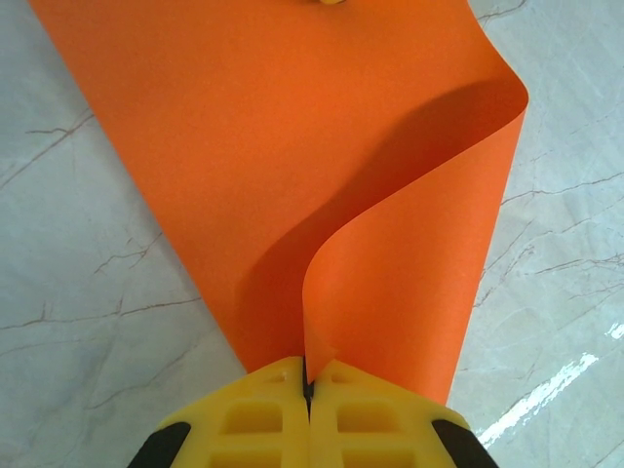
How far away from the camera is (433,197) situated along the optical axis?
9.9 centimetres

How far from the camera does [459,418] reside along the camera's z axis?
63 mm

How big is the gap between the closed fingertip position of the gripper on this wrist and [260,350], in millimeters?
14

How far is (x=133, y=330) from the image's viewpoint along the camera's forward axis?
85 mm

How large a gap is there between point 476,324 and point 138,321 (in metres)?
0.090

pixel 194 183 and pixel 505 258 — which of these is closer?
pixel 194 183

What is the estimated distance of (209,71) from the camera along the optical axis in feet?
0.278

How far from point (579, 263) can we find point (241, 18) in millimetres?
120

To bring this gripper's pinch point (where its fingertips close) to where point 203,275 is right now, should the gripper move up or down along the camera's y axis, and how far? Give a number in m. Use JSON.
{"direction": "up", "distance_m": 0.026}

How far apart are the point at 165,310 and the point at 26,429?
37 mm

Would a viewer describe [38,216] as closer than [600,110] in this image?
Yes

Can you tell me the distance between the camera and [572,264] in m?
0.117

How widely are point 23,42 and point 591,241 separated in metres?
0.158

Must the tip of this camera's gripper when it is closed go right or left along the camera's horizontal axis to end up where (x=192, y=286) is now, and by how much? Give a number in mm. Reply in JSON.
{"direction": "left", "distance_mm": 27}

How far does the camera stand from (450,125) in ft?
0.335

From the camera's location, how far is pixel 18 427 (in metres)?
0.080

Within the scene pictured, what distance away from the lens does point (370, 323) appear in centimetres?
9.6

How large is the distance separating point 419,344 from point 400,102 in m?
0.063

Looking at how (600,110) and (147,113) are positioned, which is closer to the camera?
(147,113)

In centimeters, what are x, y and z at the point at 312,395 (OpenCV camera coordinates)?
(0.1, 3.0, 7.1)

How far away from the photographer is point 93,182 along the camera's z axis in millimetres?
81

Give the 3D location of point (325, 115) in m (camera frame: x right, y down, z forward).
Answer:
(0.005, -0.029, 0.093)

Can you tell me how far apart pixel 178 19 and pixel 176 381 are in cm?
8.1

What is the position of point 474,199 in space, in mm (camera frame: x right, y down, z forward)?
(45, -10, 102)

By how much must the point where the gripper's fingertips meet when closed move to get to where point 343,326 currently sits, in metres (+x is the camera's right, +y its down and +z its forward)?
(0.008, -0.013, 0.002)
